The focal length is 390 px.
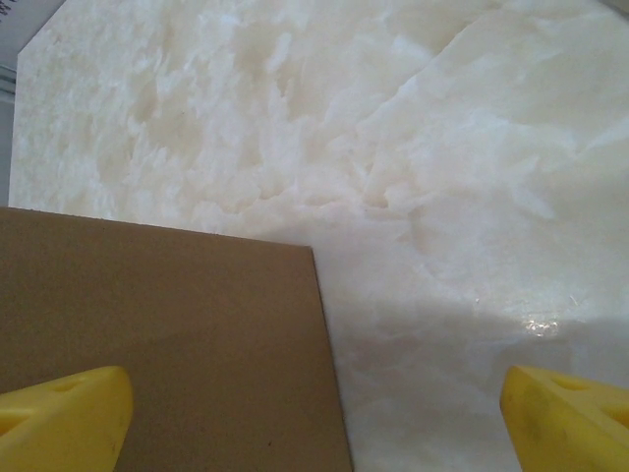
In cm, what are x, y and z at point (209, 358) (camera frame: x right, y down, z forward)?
(-3.7, 4.2, 13.7)

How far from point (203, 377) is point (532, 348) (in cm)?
12.2

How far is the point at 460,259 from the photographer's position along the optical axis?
166 mm

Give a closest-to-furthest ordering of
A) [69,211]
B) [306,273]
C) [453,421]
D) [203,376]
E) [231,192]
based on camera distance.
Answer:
[203,376] < [453,421] < [306,273] < [231,192] < [69,211]

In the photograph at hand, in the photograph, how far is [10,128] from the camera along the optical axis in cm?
61.5

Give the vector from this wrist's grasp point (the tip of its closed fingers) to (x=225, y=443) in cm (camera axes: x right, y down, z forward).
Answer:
(-3.1, 3.5, 3.8)

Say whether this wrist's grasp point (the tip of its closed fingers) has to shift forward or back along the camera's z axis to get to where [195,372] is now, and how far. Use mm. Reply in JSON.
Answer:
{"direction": "forward", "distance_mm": 37}

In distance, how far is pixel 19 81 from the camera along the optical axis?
55.3 cm

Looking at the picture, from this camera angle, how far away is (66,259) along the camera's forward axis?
10.9 centimetres

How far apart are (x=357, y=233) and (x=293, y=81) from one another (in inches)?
4.13

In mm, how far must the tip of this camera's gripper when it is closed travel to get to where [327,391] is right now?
101

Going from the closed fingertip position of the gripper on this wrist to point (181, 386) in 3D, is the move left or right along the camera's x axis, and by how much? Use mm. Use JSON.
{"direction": "left", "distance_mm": 44}

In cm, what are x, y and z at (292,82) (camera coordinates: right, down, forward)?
(-1.4, -9.6, 23.3)

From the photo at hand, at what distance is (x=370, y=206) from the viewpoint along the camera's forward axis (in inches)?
7.67

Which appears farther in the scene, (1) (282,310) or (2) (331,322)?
(2) (331,322)

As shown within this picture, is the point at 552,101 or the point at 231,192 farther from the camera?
the point at 231,192

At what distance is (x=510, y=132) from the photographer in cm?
15.9

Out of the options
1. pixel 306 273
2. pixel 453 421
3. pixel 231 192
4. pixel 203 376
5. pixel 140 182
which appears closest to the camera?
pixel 203 376

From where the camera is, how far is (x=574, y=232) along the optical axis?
5.60 inches

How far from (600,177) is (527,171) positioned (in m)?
0.02

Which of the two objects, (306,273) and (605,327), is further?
(306,273)

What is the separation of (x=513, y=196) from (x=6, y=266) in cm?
17.1

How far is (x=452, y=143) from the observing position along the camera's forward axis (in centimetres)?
17.3

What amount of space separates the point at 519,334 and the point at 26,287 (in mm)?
165

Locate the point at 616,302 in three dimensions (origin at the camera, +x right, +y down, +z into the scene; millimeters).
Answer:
(105, 22, 133)

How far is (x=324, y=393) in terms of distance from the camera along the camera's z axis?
0.603ft

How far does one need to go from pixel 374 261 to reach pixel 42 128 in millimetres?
495
